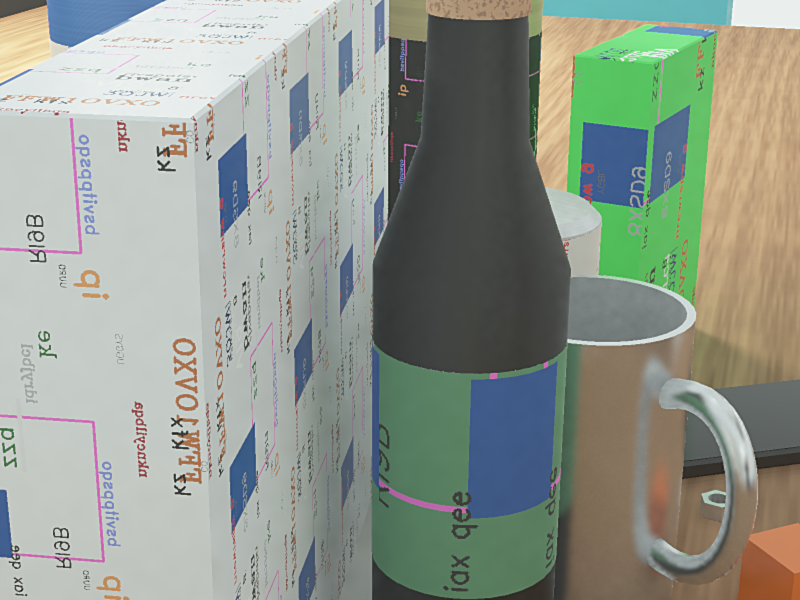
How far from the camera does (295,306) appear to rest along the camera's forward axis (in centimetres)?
39.8

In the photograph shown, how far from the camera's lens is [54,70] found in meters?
0.330

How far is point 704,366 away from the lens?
28.13 inches

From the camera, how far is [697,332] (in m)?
0.759

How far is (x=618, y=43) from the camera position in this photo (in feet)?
2.209

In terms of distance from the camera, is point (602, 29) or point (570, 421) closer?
point (570, 421)

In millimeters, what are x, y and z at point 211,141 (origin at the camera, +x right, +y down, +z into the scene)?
(-40, -34, 299)

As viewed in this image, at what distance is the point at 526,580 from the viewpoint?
1.440ft

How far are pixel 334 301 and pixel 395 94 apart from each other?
27.4cm

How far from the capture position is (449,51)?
394mm

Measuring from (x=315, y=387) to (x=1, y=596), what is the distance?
0.435 ft

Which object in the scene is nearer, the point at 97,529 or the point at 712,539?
the point at 97,529

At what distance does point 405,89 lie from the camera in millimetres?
709

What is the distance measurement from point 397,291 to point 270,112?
79mm

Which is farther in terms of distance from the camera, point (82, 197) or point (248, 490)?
point (248, 490)

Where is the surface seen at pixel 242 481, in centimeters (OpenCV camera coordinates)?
(-3.8, 4.4, 34.5)

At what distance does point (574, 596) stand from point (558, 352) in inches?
4.23
